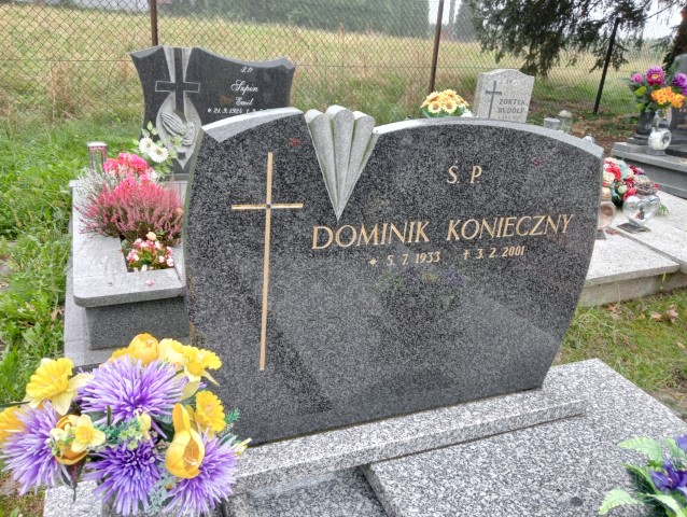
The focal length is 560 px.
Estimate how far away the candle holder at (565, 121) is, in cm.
422.0
